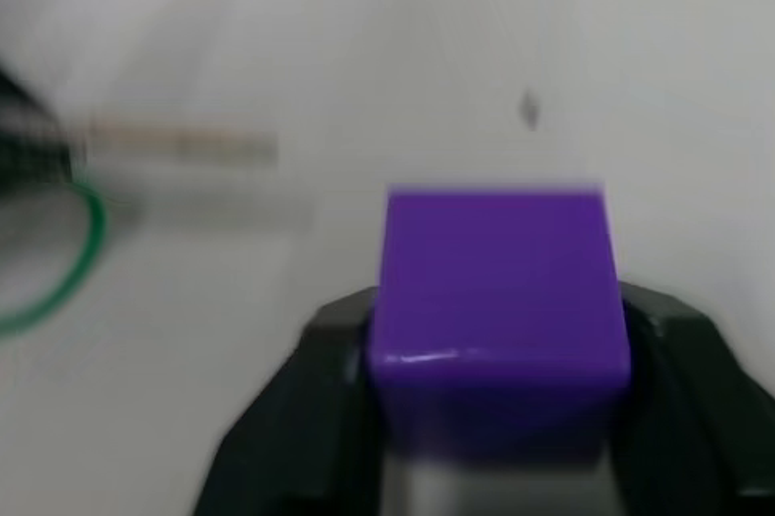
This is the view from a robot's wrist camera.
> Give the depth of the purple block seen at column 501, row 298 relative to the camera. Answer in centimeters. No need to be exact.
8 cm
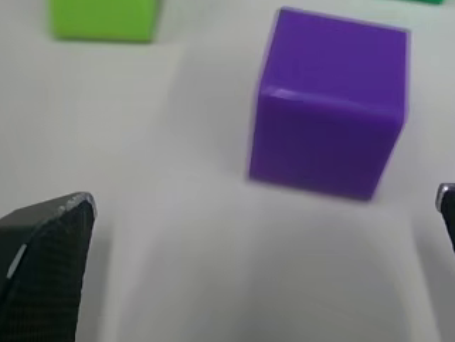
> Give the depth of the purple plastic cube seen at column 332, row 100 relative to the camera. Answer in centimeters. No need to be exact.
11 cm
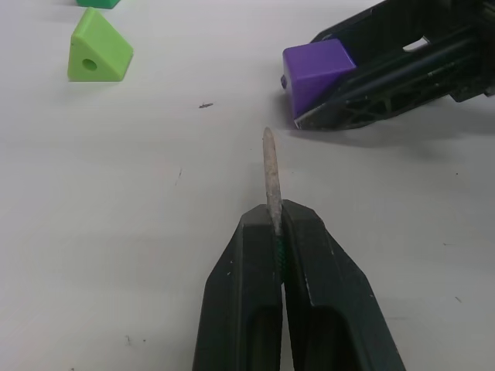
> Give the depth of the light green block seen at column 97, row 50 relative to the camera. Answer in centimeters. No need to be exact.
16 cm
